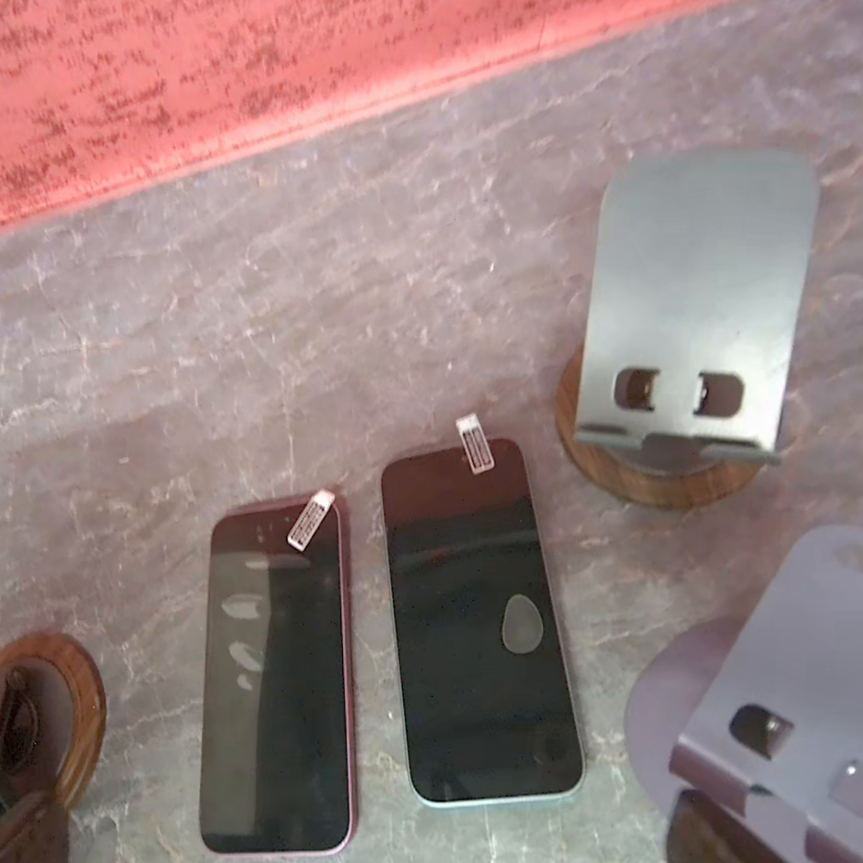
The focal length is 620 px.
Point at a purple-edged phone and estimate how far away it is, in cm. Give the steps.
Location: (276, 722)
Edge pixels: (205, 675), (350, 675)
Size in pixels = 350 - 205 = 145 px
Physical size: about 7.1 cm
Distance = focal length * physical size / size in pixels = 620 * 7.1 / 145 = 30.4 cm
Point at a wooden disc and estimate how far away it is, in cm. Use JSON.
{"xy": [691, 489], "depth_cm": 26.7}
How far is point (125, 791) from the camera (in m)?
0.29
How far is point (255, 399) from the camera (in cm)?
36.0
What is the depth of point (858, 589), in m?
0.16
